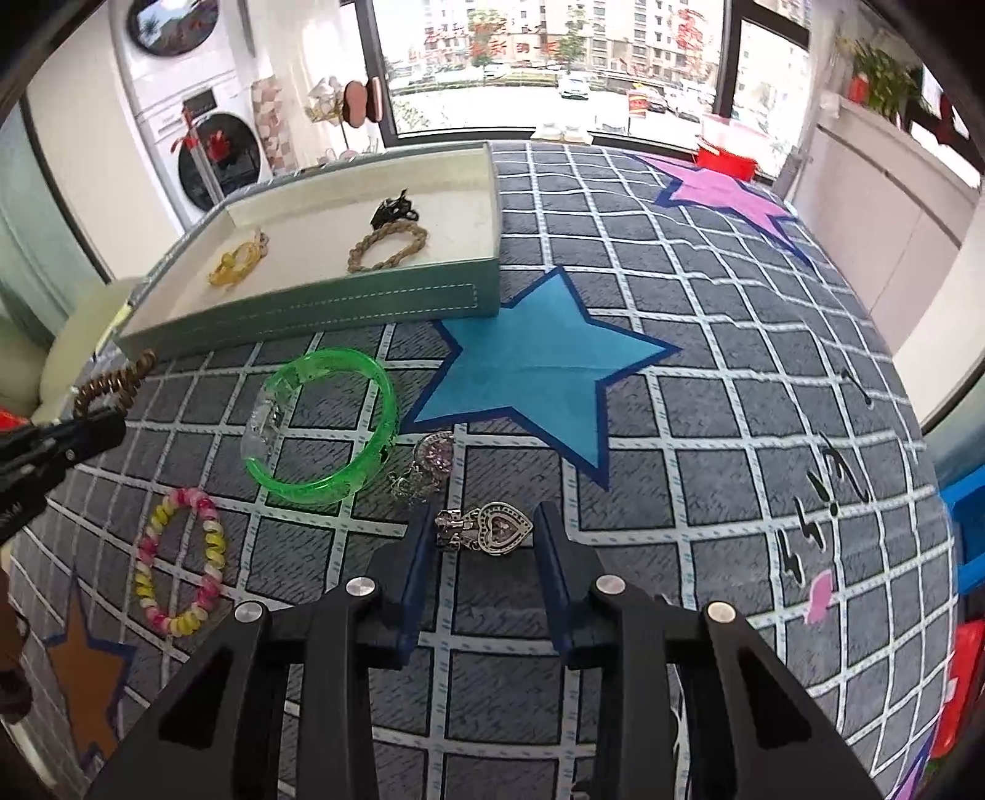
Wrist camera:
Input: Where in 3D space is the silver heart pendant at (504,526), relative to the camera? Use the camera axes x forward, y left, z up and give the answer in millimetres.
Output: (128, -8, -37)
